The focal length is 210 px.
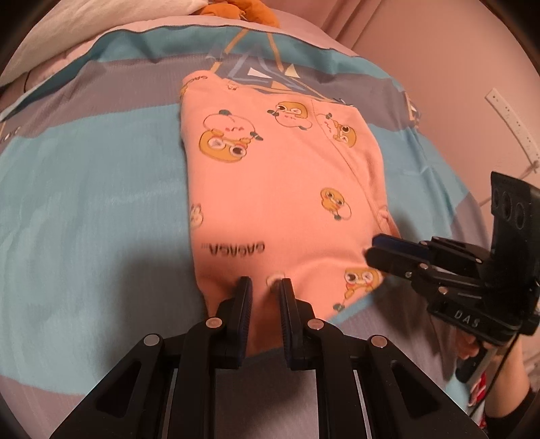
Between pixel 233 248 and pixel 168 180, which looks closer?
pixel 233 248

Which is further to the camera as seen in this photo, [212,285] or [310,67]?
[310,67]

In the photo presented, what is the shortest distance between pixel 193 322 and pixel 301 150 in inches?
5.71

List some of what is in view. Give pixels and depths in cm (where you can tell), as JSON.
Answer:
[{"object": "bedspread", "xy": [84, 188]}, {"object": "pink garment", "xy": [277, 188], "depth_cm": 13.7}]

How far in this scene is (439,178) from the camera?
323mm

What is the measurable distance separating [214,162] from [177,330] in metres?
0.104

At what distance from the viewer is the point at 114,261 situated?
97 mm

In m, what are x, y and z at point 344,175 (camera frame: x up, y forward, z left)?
(0.049, 0.166, -0.064)

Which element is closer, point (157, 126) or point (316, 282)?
point (316, 282)

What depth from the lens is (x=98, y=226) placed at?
0.101m

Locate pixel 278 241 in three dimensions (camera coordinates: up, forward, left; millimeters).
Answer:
(-6, 124, -6)

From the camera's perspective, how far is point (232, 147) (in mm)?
136

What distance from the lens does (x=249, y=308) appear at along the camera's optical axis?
0.313ft

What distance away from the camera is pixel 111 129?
135 millimetres

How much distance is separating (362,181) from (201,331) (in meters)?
0.172

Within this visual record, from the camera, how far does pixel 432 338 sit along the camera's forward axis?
0.149m

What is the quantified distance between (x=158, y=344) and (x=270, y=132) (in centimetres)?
15.8

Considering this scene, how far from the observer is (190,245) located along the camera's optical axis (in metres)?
0.119
